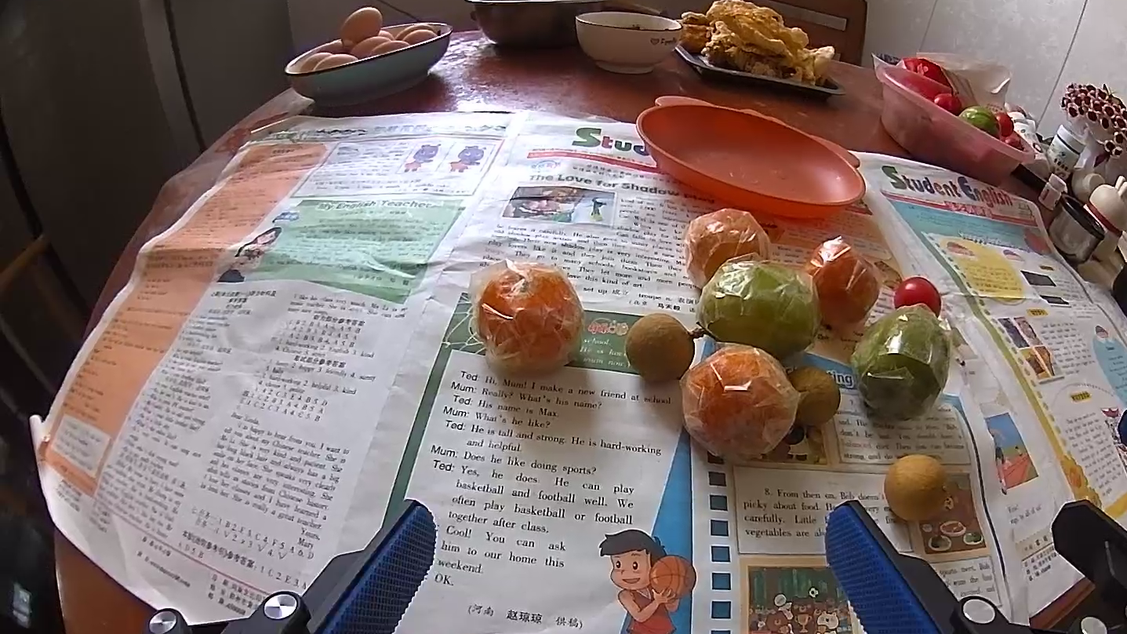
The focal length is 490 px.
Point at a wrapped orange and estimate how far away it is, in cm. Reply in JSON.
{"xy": [529, 318], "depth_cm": 16.8}
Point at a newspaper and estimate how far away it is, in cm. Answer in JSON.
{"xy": [329, 314], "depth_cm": 19.6}
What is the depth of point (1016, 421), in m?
0.201
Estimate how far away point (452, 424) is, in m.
0.171
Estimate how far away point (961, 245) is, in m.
0.307
